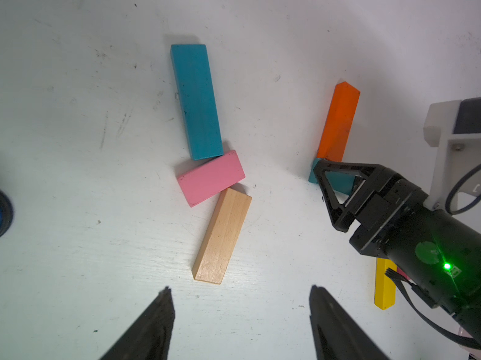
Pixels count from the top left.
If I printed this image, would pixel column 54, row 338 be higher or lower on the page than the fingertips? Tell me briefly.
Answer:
Pixel column 54, row 338 is lower in the image.
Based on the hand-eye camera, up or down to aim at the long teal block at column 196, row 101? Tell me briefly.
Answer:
Up from the camera's view.
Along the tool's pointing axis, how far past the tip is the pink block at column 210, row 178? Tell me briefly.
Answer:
About 108mm.
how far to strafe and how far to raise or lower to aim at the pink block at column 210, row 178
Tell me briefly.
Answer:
33mm to the left and 4mm up in the gripper's frame.
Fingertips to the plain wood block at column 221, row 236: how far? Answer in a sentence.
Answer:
It's 108mm.
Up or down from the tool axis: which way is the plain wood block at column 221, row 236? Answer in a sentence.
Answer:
To aim directly at the plain wood block at column 221, row 236, the end effector must shift, in its own frame, down.
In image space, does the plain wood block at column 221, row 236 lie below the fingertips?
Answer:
No.
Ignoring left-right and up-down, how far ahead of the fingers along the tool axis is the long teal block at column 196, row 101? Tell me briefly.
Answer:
125mm or so.
